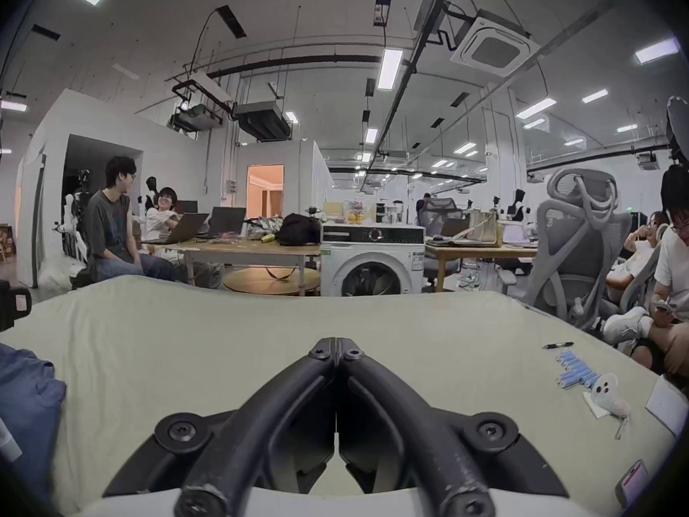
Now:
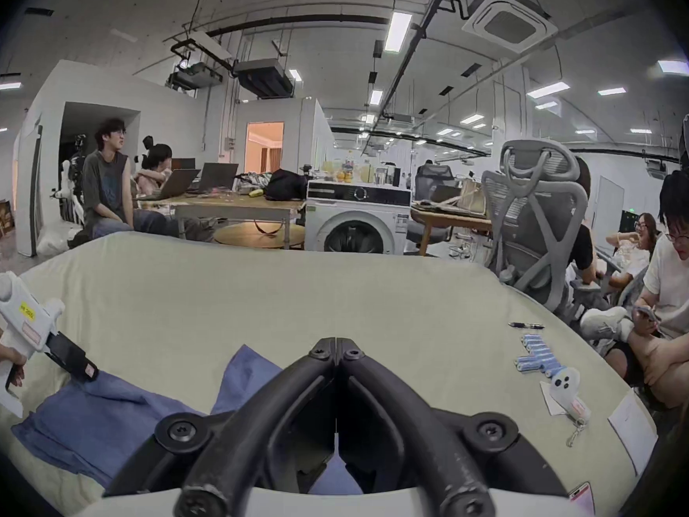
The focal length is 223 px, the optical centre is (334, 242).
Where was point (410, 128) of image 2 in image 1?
[405, 163]
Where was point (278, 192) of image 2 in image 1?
[292, 237]
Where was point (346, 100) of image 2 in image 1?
[342, 140]
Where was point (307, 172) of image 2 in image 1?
[313, 214]
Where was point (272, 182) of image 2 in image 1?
[285, 227]
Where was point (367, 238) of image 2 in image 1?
[381, 278]
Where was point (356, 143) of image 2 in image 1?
[353, 182]
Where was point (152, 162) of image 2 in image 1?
[153, 202]
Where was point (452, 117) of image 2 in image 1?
[445, 148]
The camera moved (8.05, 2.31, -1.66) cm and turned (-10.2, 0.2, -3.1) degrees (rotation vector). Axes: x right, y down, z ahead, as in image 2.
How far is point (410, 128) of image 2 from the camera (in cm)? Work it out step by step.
In image 1: (405, 163)
Lens distortion: too large to triangulate
Estimated depth ≈ 756.2 cm
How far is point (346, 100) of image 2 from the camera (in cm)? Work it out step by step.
In image 1: (342, 140)
Lens distortion: too large to triangulate
Estimated depth ≈ 725.8 cm
